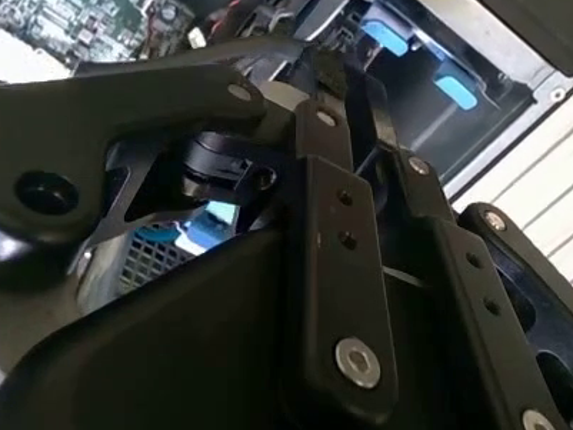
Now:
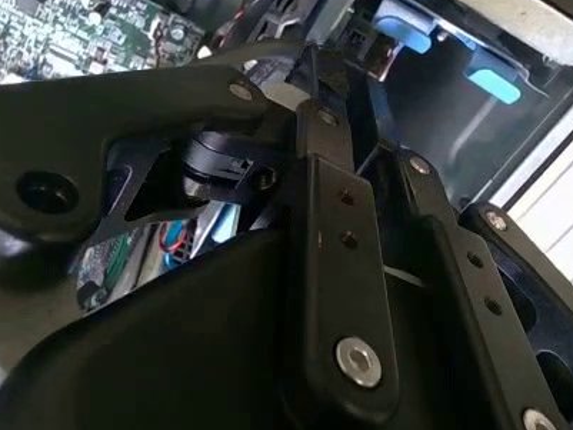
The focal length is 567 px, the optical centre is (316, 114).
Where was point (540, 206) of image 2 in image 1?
hidden
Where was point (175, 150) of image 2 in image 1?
on the gripper
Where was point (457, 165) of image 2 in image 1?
hidden
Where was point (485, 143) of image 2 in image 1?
[440, 145]
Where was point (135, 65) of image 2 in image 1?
[122, 38]
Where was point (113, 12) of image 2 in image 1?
out of view
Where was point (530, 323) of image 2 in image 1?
on the gripper
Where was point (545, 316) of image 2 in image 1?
on the gripper
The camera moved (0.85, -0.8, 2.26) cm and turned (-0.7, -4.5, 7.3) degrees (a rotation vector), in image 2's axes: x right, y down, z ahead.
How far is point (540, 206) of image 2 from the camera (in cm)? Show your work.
Match in image 1: hidden, so can't triangulate
Estimated depth ≈ 38.9 cm
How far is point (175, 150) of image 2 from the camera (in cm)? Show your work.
Match in image 1: it moves with the camera, so can't triangulate
Estimated depth ≈ 10.4 cm
